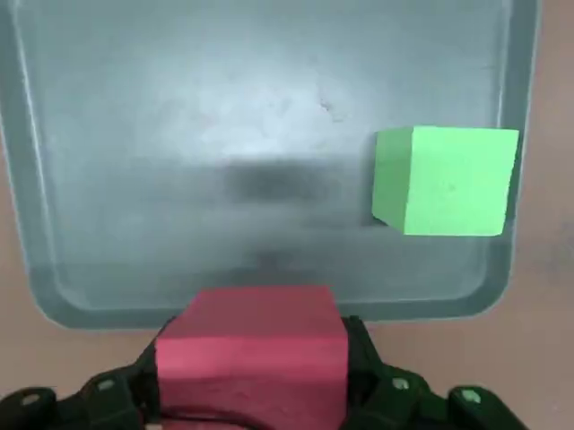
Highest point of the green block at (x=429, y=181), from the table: 6.5 cm.
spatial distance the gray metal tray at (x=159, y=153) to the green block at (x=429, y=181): 17.9 cm.
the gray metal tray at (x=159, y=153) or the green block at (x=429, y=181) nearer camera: The green block.
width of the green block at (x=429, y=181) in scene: 8.1 cm.
